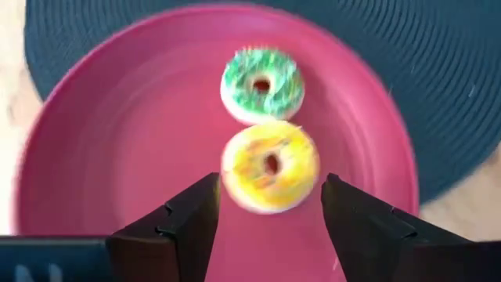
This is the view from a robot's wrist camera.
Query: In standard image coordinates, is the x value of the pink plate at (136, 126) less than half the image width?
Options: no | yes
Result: yes
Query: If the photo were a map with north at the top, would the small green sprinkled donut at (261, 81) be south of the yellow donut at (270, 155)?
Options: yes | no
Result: no
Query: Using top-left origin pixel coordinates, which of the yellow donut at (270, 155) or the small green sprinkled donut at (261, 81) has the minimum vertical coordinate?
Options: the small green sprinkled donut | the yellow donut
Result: the small green sprinkled donut
